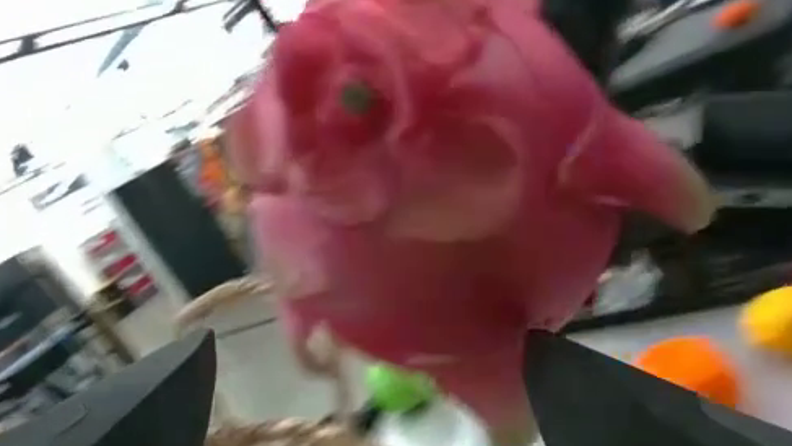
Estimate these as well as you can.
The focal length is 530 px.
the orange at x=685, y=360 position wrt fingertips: Right: 0.274 m, down: 0.160 m, forward: 0.264 m
